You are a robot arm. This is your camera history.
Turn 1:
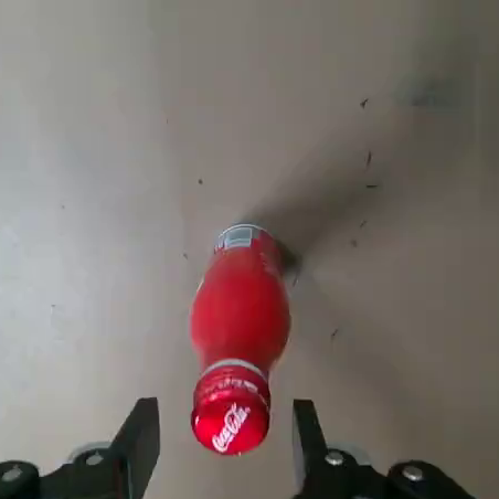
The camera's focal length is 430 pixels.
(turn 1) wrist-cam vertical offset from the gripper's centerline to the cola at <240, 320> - Up 1 inch
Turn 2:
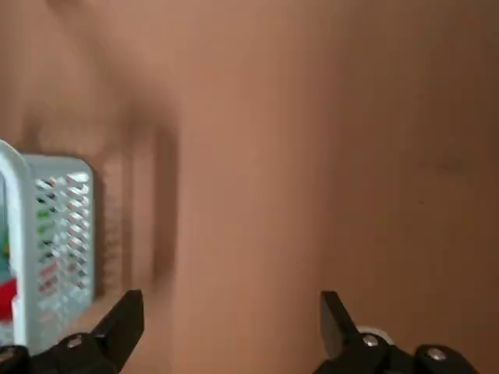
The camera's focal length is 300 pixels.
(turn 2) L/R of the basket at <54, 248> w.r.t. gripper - Left
